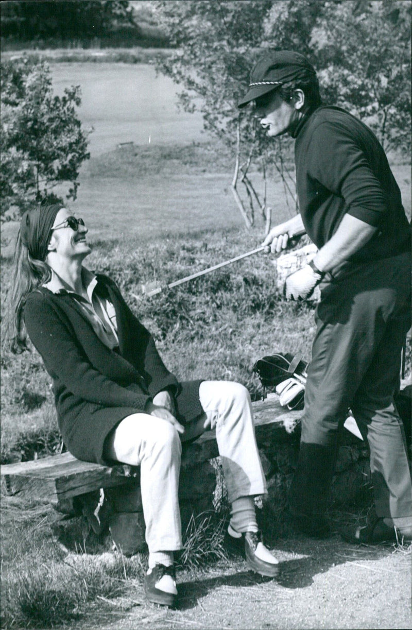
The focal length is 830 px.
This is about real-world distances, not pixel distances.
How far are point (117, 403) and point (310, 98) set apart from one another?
57.6 inches

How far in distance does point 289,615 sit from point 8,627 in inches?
39.7

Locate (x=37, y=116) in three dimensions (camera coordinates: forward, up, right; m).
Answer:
(6.64, 1.59, -1.35)

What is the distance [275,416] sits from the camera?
3.91m

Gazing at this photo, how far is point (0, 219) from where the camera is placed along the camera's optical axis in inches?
265

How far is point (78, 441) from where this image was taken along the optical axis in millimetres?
3281

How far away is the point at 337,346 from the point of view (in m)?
3.37

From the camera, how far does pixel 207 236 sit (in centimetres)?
701

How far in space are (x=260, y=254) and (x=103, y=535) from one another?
12.5ft

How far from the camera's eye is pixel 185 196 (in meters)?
7.11

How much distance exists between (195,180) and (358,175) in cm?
413

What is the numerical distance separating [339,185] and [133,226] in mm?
3889

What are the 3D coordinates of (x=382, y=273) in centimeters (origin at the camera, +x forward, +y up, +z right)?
(333, 17, 71)

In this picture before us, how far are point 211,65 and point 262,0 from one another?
672 mm

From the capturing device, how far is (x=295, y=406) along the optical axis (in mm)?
3967

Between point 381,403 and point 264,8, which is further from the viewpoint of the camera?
point 264,8

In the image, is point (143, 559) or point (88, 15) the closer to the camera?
point (143, 559)

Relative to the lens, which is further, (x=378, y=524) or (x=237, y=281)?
(x=237, y=281)

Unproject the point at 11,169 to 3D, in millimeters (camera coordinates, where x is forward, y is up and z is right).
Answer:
(6559, 1150, -1543)

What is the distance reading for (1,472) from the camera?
359 centimetres

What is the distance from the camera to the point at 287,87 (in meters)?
3.32
